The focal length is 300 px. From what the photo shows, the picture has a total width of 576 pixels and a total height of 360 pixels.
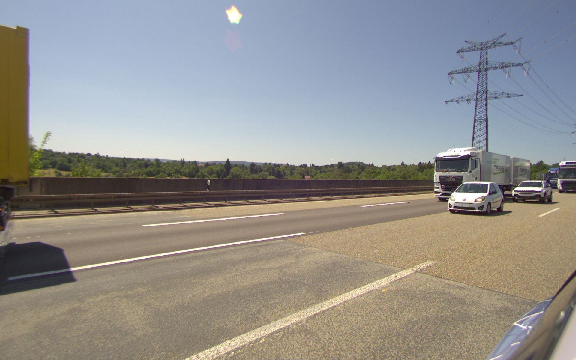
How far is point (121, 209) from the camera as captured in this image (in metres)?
12.8

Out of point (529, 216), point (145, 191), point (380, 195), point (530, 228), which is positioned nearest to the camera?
point (530, 228)

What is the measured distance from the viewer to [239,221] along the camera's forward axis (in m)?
10.3

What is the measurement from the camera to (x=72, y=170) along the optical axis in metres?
19.8

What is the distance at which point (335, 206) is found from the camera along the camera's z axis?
53.0ft

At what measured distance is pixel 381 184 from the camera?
29.1 meters

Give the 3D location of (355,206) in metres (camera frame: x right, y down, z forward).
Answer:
(3.90, 1.60, 16.37)

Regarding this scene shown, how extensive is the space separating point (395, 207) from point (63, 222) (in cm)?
1462

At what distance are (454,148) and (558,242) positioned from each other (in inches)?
640

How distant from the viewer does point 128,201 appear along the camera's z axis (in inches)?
563

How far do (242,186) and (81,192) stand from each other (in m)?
8.34

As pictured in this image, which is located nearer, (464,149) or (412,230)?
(412,230)

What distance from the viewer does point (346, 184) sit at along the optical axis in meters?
25.5

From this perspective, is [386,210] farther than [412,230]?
Yes

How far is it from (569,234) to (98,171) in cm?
2433

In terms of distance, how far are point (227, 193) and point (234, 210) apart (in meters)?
2.98

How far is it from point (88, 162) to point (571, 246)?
23429mm

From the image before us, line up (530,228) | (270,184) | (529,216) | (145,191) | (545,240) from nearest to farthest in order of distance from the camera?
(545,240)
(530,228)
(529,216)
(145,191)
(270,184)

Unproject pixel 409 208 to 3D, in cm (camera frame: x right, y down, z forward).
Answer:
(661, 160, 1573)

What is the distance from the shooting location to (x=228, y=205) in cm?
1590

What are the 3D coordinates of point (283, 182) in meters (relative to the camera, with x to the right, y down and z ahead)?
(-0.01, 0.39, 20.83)

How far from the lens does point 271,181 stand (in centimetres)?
2006

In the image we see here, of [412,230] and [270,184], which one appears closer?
[412,230]
